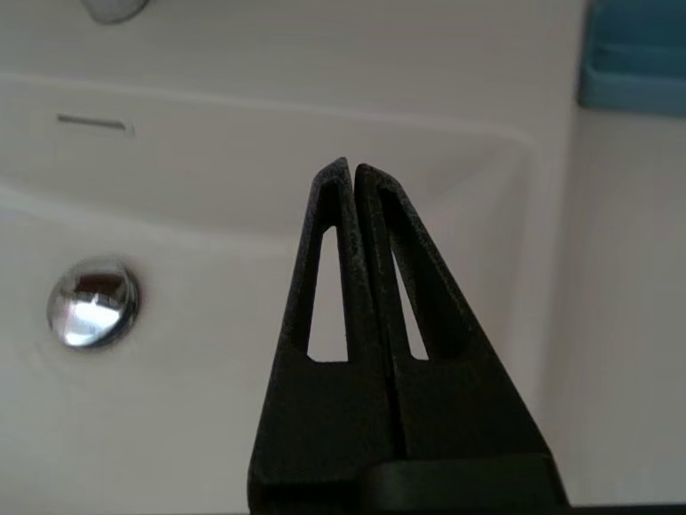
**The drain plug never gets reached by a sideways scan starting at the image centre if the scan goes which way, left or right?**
Right

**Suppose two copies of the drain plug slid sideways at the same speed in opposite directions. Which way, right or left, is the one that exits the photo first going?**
Left

